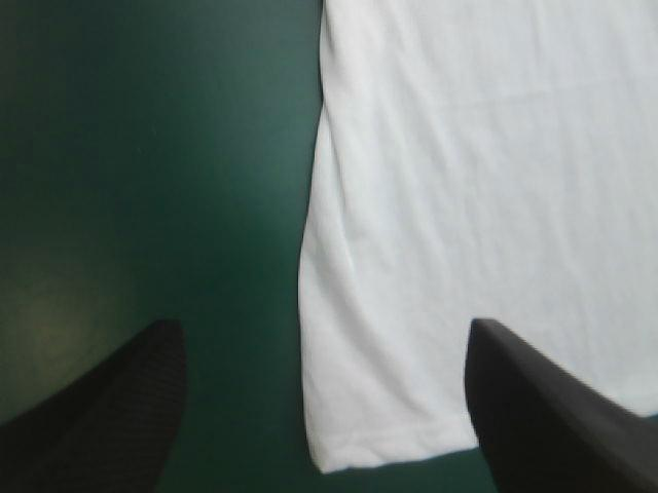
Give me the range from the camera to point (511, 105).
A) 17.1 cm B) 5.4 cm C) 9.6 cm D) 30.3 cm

D

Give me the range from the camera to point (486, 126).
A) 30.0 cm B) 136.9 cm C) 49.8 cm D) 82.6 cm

A

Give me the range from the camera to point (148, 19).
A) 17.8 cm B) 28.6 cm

B

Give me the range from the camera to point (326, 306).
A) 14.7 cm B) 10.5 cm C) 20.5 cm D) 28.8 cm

D

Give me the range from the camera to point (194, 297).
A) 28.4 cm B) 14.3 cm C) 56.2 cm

A

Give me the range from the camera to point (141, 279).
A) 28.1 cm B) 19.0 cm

A

